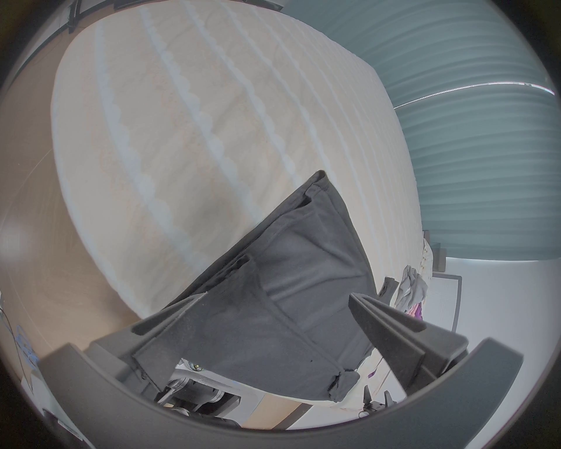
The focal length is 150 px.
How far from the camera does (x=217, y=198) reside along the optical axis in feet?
0.464

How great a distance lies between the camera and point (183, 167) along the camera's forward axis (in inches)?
4.78

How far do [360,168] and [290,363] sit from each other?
0.398m

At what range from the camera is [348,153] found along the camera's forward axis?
0.911ft

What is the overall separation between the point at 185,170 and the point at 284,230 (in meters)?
0.125

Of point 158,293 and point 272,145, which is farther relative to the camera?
point 272,145

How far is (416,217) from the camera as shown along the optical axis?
0.823 metres

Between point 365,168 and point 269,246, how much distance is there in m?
0.307

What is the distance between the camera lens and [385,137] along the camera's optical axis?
46.2cm

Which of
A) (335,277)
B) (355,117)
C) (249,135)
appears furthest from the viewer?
(355,117)

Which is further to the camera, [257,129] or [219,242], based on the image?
[257,129]

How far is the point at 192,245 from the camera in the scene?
0.422 ft

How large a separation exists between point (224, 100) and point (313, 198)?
166mm

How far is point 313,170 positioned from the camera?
218mm

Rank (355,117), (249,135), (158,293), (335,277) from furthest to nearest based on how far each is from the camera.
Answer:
(355,117)
(335,277)
(249,135)
(158,293)

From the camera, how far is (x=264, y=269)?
0.167 meters

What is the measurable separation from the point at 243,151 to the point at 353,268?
270 mm

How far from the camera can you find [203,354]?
12.3cm

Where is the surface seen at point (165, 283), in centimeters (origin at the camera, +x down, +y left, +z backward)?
(5.4, 10.5, -11.3)

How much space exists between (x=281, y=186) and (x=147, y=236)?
0.504 ft

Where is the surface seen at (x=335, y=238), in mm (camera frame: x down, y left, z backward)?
(22, -89, -233)

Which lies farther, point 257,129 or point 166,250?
point 257,129

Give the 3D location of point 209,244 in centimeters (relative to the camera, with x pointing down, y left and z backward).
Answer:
(1.9, 6.8, -13.7)
